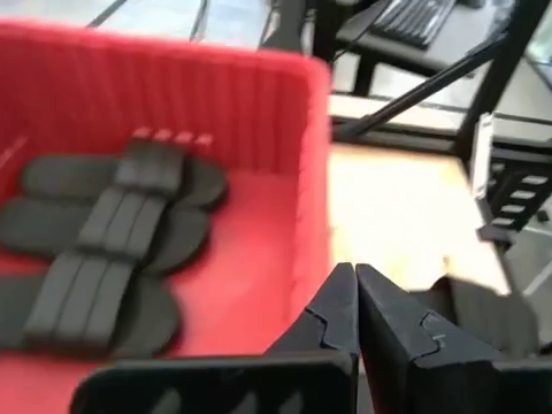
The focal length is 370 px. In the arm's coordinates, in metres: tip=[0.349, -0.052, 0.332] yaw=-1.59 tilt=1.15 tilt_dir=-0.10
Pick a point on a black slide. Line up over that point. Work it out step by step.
Black slide: pixel (85, 311)
Spot straight below the gripper: below the picture
Error right in the picture ≈ -0.207 m
Error up in the picture ≈ 0.133 m
Picture right, in the arm's axes = (cos(yaw), sin(yaw)) = (cos(-1.59), sin(-1.59)) = (-0.019, -1.000)
Picture up, in the arm's axes = (-sin(yaw), cos(yaw)) = (1.000, -0.019)
Move = error right × picture right + error up × picture up = -0.207 × (-0.019, -1.000) + 0.133 × (1.000, -0.019) = (0.137, 0.204) m
Target = tip + move = (0.349, -0.052) + (0.137, 0.204) = (0.486, 0.152) m
Distance to move = √(0.137² + 0.204²) = 0.246 m
Lined up to begin with (within 0.02 m)? 0.246 ≥ 0.02, so no
